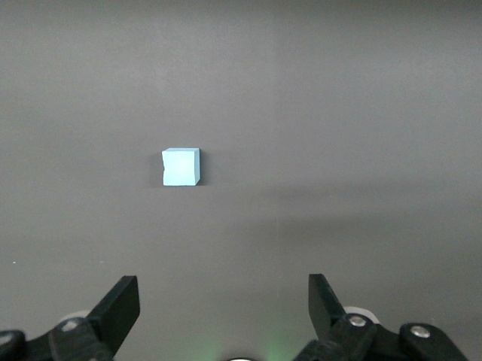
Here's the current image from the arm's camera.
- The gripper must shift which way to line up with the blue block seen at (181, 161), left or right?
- That's left.
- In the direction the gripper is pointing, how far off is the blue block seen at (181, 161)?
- 37.5 cm more.
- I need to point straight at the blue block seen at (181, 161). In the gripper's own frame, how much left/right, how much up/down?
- It's 10.2 cm left and 7.1 cm up.
